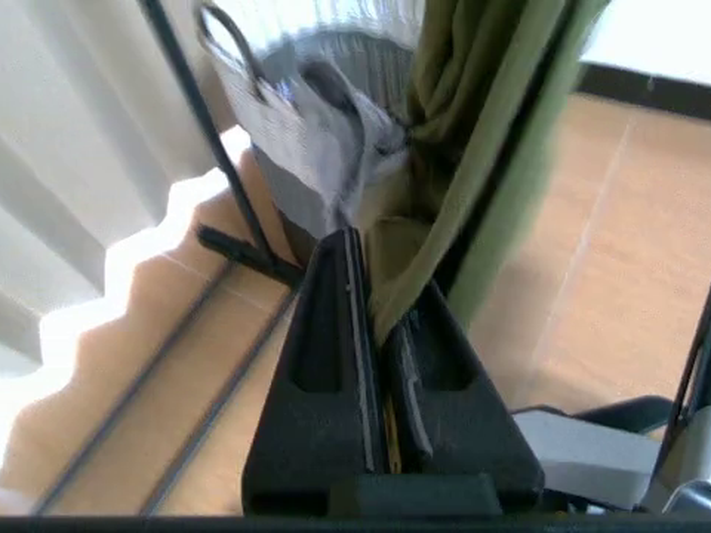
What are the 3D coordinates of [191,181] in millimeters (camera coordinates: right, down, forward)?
(-328, -170, 943)

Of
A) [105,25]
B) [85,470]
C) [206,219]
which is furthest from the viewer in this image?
[206,219]

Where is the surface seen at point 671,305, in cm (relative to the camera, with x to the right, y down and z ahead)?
(52.0, 6.5, 82.4)

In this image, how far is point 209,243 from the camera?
1.036m

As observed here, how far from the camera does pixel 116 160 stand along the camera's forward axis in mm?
780

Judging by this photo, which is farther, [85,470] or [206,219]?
[206,219]

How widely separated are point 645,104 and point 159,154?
38.90 inches

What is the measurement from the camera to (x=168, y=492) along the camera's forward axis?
30.76 inches

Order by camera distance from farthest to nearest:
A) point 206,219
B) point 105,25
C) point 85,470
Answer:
1. point 206,219
2. point 85,470
3. point 105,25

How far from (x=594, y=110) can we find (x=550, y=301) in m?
0.501

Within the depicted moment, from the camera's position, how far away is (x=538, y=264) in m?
0.901

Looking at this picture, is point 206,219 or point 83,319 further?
point 206,219

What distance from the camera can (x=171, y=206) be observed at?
3.040ft

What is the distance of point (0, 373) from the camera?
2.401ft

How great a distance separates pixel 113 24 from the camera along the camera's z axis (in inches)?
26.68

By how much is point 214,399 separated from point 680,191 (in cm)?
95.5

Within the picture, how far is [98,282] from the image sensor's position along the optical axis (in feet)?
2.756

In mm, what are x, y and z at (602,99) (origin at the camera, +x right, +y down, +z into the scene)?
(538, -367, 1088)

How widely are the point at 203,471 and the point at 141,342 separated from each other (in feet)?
0.985

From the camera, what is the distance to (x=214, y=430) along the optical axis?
2.736 feet

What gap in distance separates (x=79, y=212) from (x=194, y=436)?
1.401 feet

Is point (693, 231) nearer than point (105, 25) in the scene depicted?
No

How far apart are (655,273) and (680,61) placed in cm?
42.3
